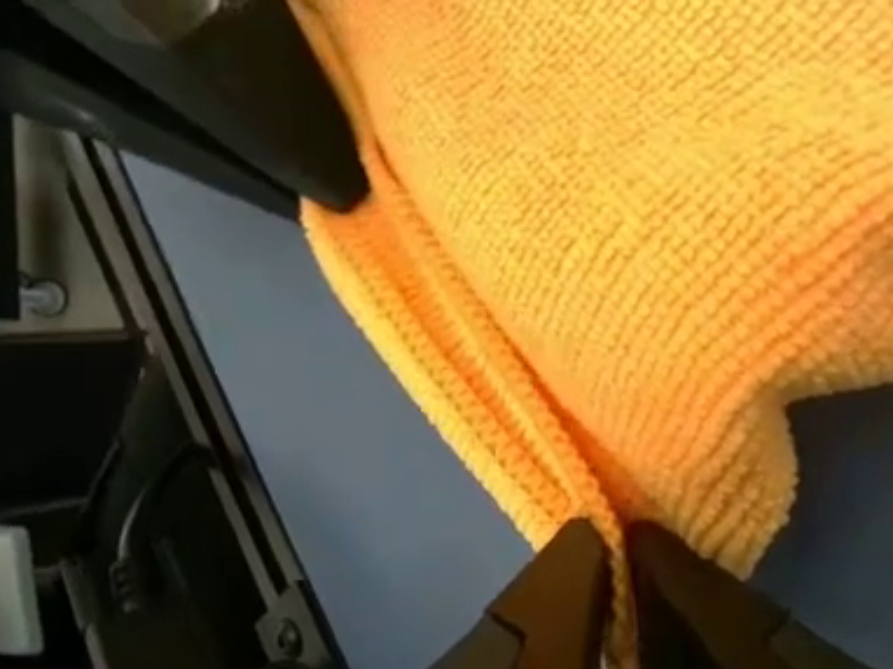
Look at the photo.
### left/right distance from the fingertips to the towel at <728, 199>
1 centimeter right

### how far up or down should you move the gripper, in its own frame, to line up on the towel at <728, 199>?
5 centimeters up

